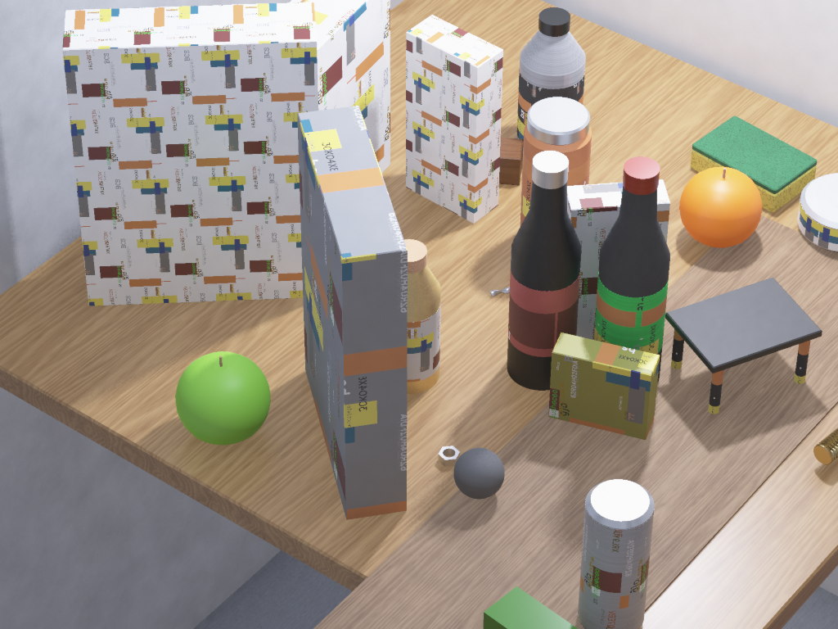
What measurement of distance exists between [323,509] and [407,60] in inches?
18.24

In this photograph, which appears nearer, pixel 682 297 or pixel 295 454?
pixel 295 454

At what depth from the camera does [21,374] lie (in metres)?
2.306

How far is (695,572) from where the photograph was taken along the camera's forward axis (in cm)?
213.1

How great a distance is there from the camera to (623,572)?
2.017m

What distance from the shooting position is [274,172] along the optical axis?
228.8 cm

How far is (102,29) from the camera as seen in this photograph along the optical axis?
87.03 inches

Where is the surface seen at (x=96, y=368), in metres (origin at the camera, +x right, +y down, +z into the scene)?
(-0.286, 0.048, 2.313)

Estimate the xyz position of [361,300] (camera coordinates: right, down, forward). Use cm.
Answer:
(-4.5, -1.0, 201.8)

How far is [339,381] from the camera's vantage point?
209.8cm

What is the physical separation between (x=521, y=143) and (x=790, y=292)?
1.001 ft

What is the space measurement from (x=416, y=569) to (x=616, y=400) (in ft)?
0.780

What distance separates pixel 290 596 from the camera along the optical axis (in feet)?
9.773

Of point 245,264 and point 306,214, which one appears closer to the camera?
point 306,214

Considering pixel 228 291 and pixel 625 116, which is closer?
pixel 228 291

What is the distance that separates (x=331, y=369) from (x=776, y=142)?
0.603 metres

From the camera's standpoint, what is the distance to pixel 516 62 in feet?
8.744
